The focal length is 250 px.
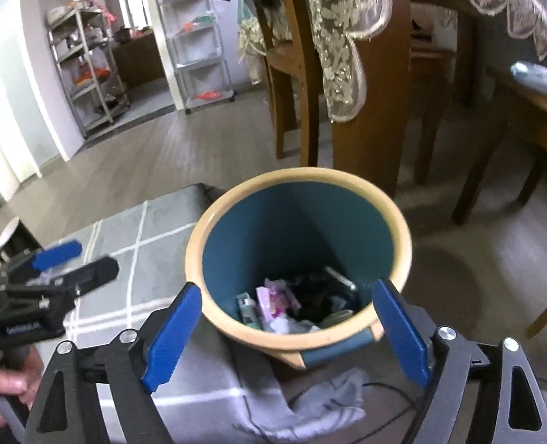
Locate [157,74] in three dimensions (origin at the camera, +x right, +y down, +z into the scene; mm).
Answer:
(-1625, -2003, 2756)

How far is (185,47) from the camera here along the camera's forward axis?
130.0cm

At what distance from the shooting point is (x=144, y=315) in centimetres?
27.5

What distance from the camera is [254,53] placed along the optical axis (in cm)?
80.0

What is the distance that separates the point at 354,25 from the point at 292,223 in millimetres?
317

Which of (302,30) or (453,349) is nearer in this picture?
(453,349)

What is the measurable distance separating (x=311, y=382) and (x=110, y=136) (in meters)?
2.09

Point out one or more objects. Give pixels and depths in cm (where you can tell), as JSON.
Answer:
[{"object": "small blue sachet", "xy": [246, 309], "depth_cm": 36.1}, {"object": "black cable", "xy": [388, 423]}]

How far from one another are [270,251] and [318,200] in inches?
5.06

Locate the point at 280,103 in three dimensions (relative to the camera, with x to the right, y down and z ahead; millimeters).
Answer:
(20, -387, 757)

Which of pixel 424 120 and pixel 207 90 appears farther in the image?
pixel 207 90

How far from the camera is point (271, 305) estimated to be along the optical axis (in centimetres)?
37.4

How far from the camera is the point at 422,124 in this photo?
0.57m

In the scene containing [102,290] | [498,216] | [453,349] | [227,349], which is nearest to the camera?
[453,349]

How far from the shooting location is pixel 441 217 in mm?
582

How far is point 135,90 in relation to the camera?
2.66m

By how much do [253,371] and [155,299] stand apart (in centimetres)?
15.1

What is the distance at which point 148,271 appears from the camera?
1.063 feet
